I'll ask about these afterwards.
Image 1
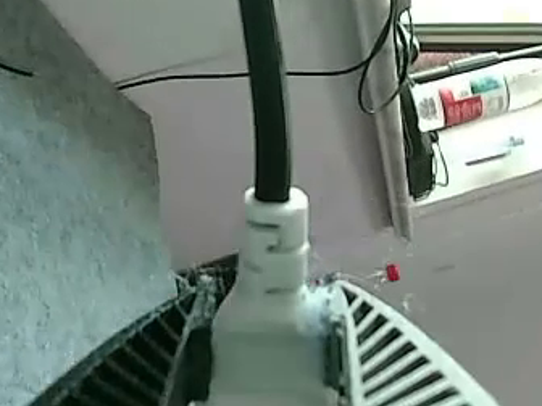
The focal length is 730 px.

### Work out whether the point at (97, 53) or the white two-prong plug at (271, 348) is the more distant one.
The more distant is the point at (97, 53).

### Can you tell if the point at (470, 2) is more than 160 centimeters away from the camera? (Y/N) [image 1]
N

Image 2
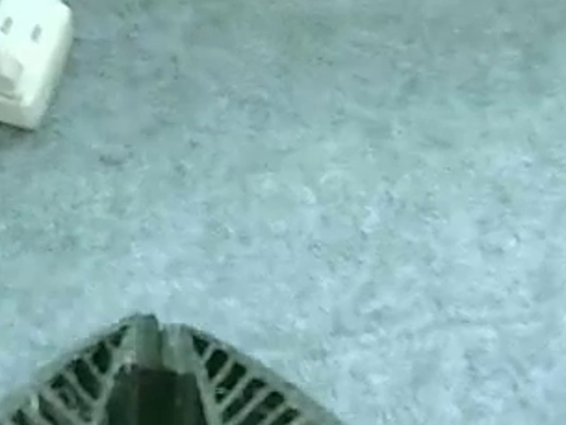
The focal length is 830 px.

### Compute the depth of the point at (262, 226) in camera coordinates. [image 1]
The point at (262, 226) sits about 12 centimeters away.

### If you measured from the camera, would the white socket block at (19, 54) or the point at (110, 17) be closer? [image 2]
The white socket block at (19, 54) is in front.

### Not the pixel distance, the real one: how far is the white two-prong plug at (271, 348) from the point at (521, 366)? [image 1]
Approximately 165 centimeters.

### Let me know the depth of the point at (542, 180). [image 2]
Its depth is about 35 centimeters.

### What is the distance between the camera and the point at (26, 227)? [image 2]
30 centimeters from the camera.

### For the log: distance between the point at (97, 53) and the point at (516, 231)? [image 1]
It comes to 89 centimeters.

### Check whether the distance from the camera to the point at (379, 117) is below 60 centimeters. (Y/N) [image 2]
Y

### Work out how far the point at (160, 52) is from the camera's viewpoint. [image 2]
Depth: 35 centimeters.

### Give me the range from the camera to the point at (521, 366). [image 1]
I'd estimate 163 centimeters.

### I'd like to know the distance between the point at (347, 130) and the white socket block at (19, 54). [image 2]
About 13 centimeters, straight-line.

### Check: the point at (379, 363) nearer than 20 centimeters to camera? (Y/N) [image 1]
Y

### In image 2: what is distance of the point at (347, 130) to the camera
The depth is 34 centimeters.

